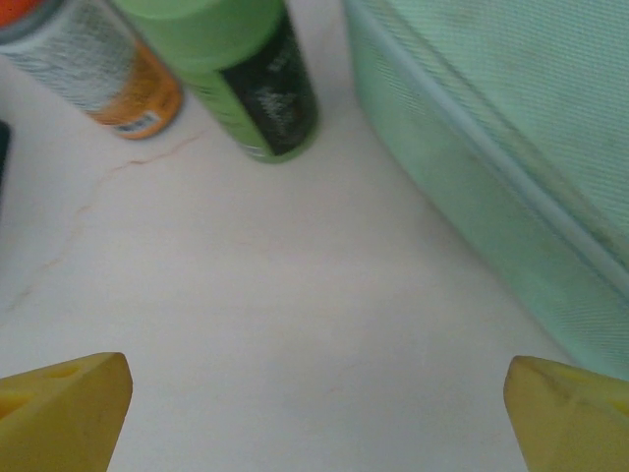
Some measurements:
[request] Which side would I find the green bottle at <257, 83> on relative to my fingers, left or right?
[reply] Confirmed: left.
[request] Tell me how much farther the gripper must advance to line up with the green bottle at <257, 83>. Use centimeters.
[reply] The green bottle at <257, 83> is 8 cm ahead.
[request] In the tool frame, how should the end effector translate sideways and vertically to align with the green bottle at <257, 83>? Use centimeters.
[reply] Move the gripper 2 cm left and 6 cm up.
